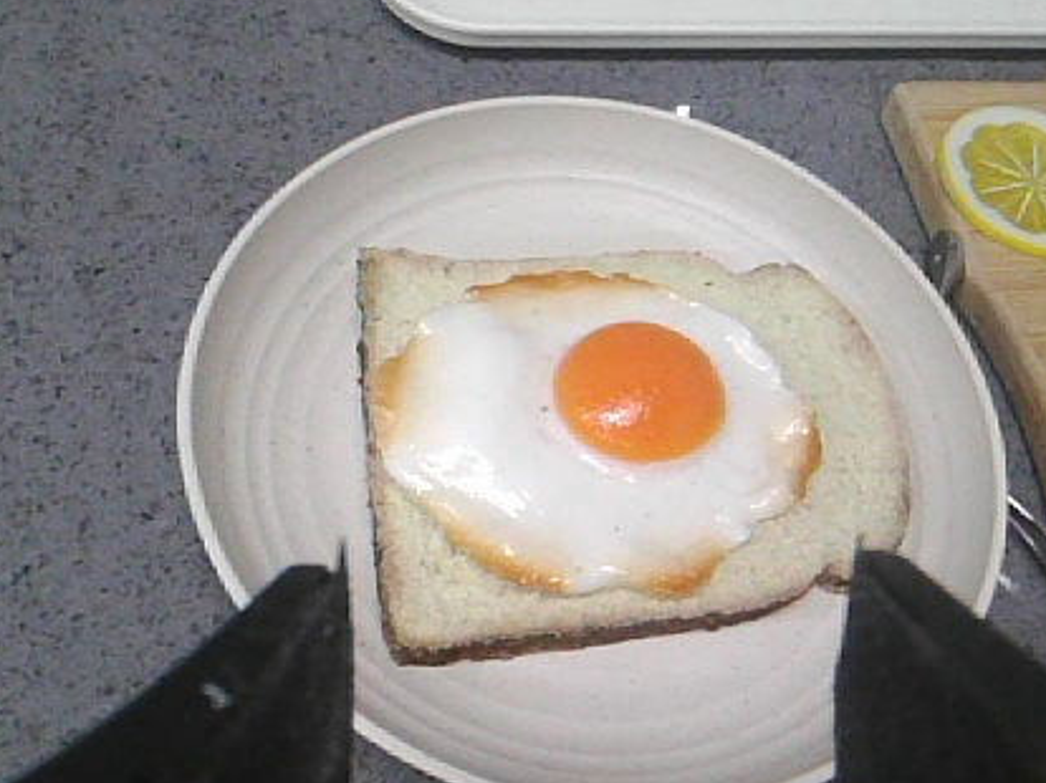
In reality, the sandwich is 14 centimetres wide.
